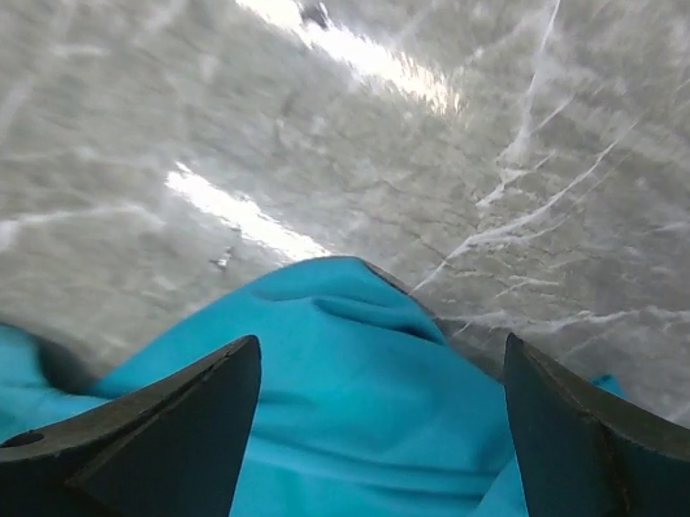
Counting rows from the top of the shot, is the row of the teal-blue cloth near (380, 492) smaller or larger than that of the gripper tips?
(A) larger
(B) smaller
A
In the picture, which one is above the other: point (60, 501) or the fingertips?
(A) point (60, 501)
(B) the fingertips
B
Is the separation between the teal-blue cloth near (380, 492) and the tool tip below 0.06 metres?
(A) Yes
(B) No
B
